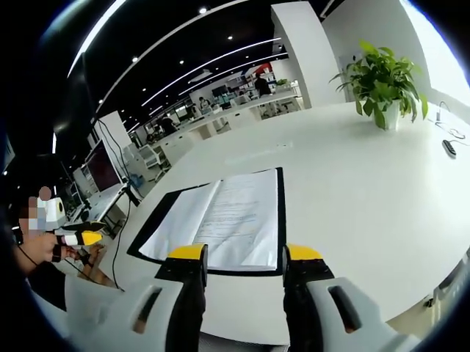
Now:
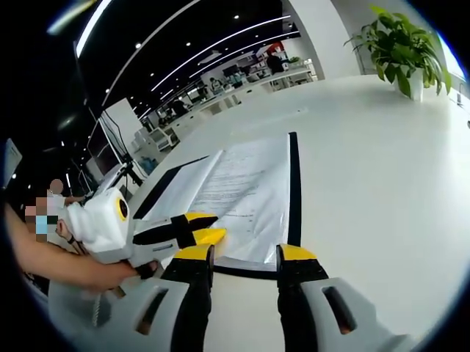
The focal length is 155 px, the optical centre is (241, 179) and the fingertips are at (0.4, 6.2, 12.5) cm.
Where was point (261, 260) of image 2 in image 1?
[264, 264]
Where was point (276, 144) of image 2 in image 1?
[266, 178]
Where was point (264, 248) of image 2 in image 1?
[264, 255]
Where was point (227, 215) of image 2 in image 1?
[232, 236]
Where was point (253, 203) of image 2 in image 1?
[252, 226]
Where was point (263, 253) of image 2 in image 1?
[265, 259]
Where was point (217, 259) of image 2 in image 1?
[226, 265]
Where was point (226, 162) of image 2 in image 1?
[225, 191]
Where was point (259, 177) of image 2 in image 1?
[254, 206]
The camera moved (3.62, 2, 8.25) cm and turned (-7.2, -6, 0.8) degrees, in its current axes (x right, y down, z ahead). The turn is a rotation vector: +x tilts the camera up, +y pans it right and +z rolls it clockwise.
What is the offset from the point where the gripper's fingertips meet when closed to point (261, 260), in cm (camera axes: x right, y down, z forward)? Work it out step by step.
Match in image 1: (264, 264)
Lens distortion: too large to triangulate
Depth ≈ 14.6 cm
Right of the camera ≈ 2.2 cm
Down from the camera ≈ 8.6 cm
From the fingertips = (right, down, depth) − fingertips = (2.2, 8.6, 14.6) − (0.4, 6.2, 12.5) = (1.8, 2.4, 2.1) cm
Is that point where the fingertips would close? no
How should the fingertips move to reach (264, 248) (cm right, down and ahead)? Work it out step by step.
Match in image 1: (264, 255)
Lens distortion: too large to triangulate
Depth ≈ 15.6 cm
Right of the camera ≈ 2.5 cm
Down from the camera ≈ 7.5 cm
From the fingertips = (right, down, depth) − fingertips = (2.5, 7.5, 15.6) − (0.4, 6.2, 12.5) = (2.1, 1.3, 3.1) cm
Is that point where the fingertips would close? no
